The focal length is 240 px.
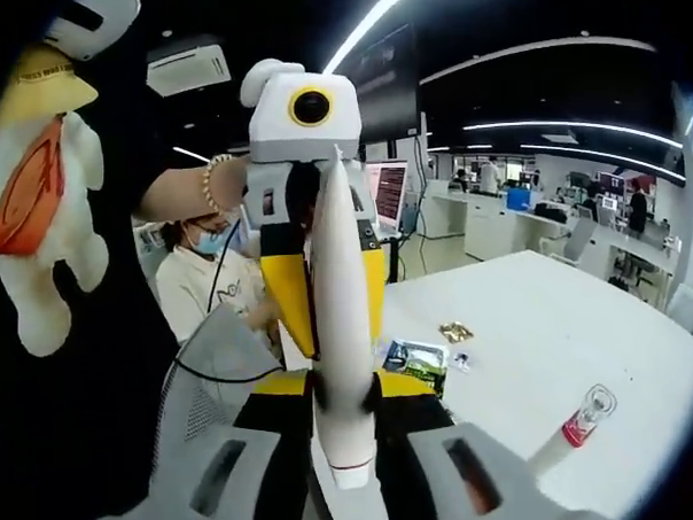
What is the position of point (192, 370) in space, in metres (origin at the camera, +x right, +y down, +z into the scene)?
(-0.183, 0.130, 0.223)

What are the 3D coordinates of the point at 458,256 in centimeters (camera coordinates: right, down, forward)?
(148.6, -5.0, 298.6)

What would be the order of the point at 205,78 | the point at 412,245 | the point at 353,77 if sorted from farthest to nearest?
1. the point at 412,245
2. the point at 205,78
3. the point at 353,77

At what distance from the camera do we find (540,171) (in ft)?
13.361

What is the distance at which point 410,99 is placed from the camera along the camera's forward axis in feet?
1.658

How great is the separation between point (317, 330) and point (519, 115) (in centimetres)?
585.1

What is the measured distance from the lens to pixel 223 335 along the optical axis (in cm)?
31.0

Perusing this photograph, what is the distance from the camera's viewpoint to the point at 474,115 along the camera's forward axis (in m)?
4.224

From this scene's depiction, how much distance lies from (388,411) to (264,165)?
16.2cm

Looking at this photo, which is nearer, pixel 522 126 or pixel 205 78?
pixel 205 78

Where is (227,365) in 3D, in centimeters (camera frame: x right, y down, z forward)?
(-17.3, 15.4, 30.0)

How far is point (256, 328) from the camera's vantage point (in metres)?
0.722

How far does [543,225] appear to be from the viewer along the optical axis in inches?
82.76

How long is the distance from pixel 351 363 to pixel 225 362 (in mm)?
292

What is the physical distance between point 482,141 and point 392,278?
5.777 meters

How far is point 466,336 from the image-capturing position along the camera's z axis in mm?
462

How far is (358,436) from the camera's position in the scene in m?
0.097

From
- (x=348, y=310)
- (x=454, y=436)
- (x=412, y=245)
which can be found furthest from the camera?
(x=412, y=245)

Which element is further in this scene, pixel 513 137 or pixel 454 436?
pixel 513 137

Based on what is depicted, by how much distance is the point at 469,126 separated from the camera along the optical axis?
452.1cm

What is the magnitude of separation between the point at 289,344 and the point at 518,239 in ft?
8.987

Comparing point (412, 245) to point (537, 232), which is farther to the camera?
point (412, 245)

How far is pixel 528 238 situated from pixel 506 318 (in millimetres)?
2518
